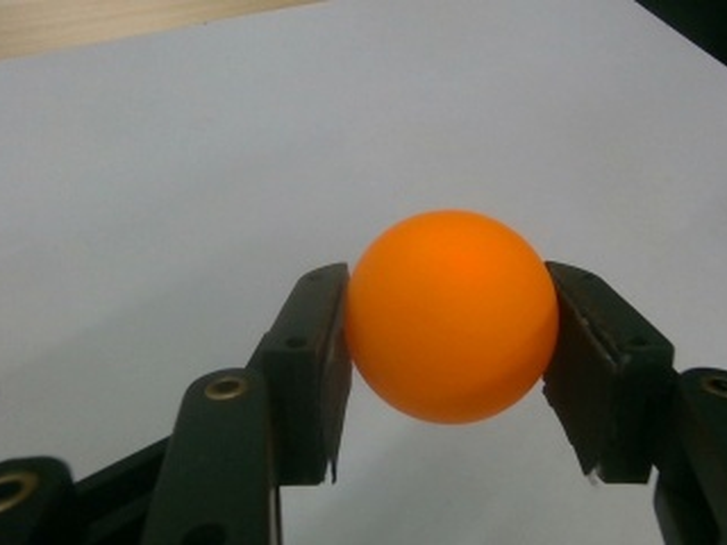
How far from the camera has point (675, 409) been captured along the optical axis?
0.063 m

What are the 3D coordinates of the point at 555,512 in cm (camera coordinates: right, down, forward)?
(7.6, 9.5, 19.0)

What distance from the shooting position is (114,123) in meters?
0.259

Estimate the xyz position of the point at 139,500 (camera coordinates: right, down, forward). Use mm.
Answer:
(-29, 29, 65)

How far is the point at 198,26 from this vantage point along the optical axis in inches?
12.38

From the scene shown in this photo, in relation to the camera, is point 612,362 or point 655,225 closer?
point 612,362

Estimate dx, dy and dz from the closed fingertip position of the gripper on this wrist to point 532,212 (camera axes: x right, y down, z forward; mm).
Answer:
(80, -42, 166)

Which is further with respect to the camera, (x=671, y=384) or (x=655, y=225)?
(x=655, y=225)

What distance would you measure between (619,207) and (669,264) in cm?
4.5

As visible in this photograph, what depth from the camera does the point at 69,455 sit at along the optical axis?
175mm

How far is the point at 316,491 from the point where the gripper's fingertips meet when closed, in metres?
0.105

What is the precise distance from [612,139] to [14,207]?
34.8 cm

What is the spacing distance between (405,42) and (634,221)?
0.198 metres

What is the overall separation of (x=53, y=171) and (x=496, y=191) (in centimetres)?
22.5

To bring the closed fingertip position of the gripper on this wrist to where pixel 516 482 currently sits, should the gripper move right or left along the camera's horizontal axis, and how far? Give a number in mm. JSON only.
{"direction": "right", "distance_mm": 44}

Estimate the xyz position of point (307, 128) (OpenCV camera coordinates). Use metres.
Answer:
(-0.031, -0.082, 0.282)

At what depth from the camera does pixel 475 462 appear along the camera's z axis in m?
0.196

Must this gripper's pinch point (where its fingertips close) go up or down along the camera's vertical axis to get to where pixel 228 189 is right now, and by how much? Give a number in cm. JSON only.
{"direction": "up", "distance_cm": 4.9}

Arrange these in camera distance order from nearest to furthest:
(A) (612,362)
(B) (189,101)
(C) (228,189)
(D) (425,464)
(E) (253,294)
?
(A) (612,362) < (D) (425,464) < (E) (253,294) < (C) (228,189) < (B) (189,101)

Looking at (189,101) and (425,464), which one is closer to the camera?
(425,464)

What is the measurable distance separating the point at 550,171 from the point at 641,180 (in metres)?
0.067

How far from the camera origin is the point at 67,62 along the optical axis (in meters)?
0.277

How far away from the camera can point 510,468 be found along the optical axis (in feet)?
0.645

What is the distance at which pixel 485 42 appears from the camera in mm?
368

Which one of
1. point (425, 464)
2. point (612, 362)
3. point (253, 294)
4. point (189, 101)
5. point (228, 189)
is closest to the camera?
point (612, 362)

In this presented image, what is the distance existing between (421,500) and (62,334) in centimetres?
15.1

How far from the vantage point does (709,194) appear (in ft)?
1.042
